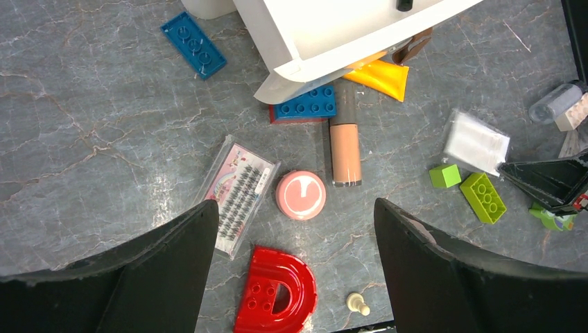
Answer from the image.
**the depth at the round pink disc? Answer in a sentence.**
The z-distance from the camera to the round pink disc is 32.9 cm.

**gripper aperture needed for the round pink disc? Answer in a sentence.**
The true width of the round pink disc is 5.6 cm.

